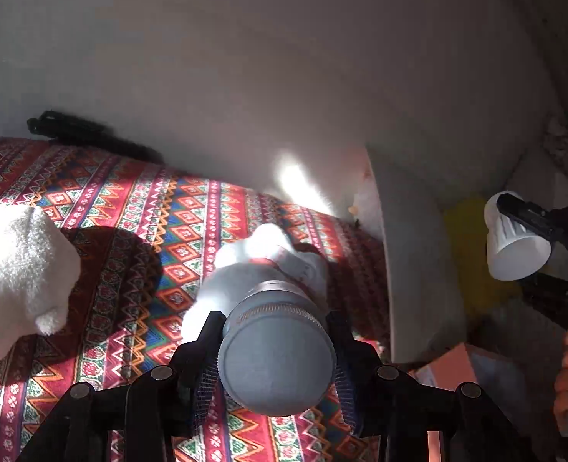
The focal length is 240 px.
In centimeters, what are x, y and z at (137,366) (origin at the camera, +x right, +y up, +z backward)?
(-12.9, -12.0, -16.2)

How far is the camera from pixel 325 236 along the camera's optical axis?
41.9 centimetres

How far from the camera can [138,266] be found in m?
0.228

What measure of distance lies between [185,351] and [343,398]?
0.061 meters

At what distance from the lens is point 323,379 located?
7.4cm

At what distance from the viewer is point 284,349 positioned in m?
0.075

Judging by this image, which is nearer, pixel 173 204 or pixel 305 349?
pixel 305 349

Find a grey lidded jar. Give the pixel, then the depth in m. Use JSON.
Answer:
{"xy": [275, 351], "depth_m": 0.075}

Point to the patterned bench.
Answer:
[126, 220]

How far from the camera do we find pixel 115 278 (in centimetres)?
20.4

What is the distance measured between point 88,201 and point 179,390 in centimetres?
29.6

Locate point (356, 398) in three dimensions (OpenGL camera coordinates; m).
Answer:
(0.024, -0.053, -0.062)

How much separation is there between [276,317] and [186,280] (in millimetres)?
199

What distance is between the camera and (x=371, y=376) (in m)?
0.068

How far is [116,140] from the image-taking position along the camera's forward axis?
345mm

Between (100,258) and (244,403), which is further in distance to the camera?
(100,258)

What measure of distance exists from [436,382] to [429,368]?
2.5cm

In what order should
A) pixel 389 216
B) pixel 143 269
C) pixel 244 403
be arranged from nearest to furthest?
pixel 244 403 → pixel 143 269 → pixel 389 216

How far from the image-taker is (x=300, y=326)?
79mm
